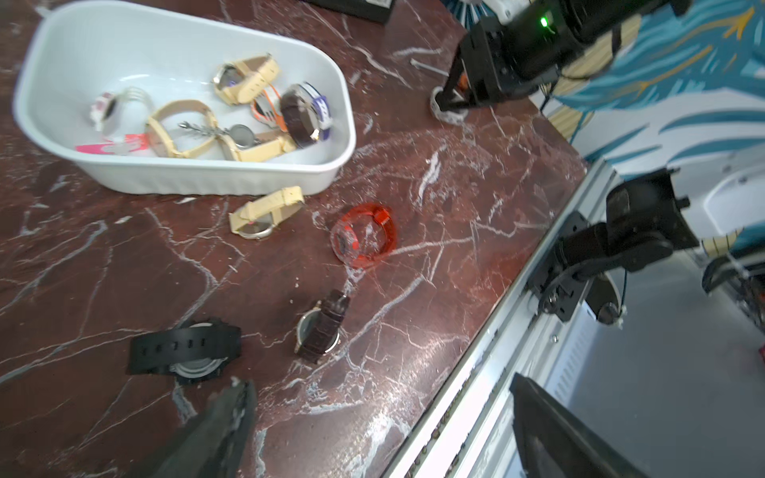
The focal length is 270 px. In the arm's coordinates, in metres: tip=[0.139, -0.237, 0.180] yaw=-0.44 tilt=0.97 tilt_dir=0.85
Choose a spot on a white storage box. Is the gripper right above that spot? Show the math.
White storage box: at (102, 47)
Going straight down, the gripper lands at: (311, 381)
Error right in the picture ~ -0.225 m
Error up in the picture ~ 0.265 m
Picture right, in the arm's axes = (cos(yaw), sin(yaw)) = (cos(-0.44), sin(-0.44)) = (0.905, -0.426)
Picture up, in the arm's axes = (-sin(yaw), cos(yaw)) = (0.426, 0.905)
Move = error right * picture right + error up * picture up = -0.225 * (0.905, -0.426) + 0.265 * (0.426, 0.905) = (-0.091, 0.336) m
New position = tip + move = (0.139, -0.237) + (-0.091, 0.336) = (0.048, 0.099) m
Distance to move = sqrt((-0.091)**2 + 0.336**2) = 0.348 m
Lined up (within 0.02 m)? 0.348 >= 0.02, so no
